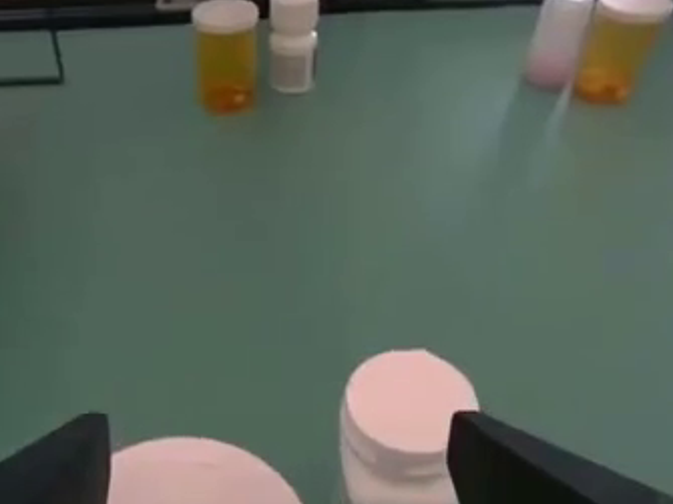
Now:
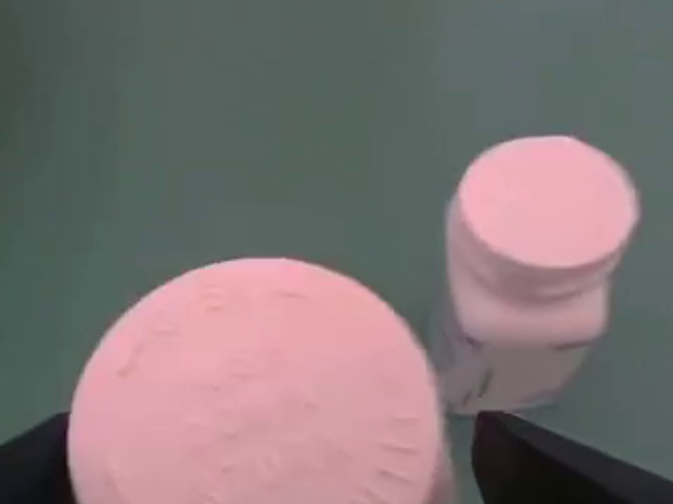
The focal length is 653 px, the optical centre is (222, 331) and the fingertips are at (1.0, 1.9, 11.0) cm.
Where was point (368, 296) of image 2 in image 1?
[260, 468]
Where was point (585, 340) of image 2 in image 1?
out of view
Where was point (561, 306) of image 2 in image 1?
[426, 486]
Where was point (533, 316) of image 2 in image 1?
[405, 493]
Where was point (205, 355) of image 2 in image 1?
out of view
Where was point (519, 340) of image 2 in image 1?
out of view
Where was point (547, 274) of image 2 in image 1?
[414, 457]
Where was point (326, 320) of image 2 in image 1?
[229, 485]
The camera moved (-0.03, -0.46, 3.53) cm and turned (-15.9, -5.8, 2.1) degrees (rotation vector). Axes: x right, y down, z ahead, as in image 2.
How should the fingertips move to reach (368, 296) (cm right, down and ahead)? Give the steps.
Match in image 1: (260, 468)
Lens distortion: small
With the camera's turn undone = (260, 468) rotated by (15.9, 5.8, -2.1) degrees = (328, 282)
Shift in x = 328 - 368 = -40 px
Pixels from centre = 328 - 222 = 106 px
Depth = (focal length * move right - pixels from centre * move ahead) / shift = (653 * (-0.03) - 106 * 3.53) / (-40) = (-19.59 - 374.18) / (-40) = -393.77 / (-40) = 9.8 cm
Right of the camera = (x - centre x) * depth / focal length = (368 - 222) * 9.8 / 653 = 2.2 cm
Down from the camera = (y - centre y) * depth / focal length = (296 - 331) * 9.8 / 653 = -0.5 cm
Offset = (right, down, depth) - fingertips = (2.2, -0.5, 9.8) - (1.0, 1.9, 11.0) = (1.2, -2.4, -1.2) cm
Between the fingers? no
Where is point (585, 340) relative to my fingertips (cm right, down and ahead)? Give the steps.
Match in image 1: out of view, so can't triangulate
Estimated depth ≈ 16.2 cm
Right of the camera = (x - centre x) * depth / focal length = (585 - 222) * 16.2 / 653 = 9.0 cm
Down from the camera = (y - centre y) * depth / focal length = (340 - 331) * 16.2 / 653 = 0.2 cm
Offset = (right, down, depth) - fingertips = (9.0, 0.2, 16.2) - (1.0, 1.9, 11.0) = (8.0, -1.7, 5.2) cm
Between the fingers? no
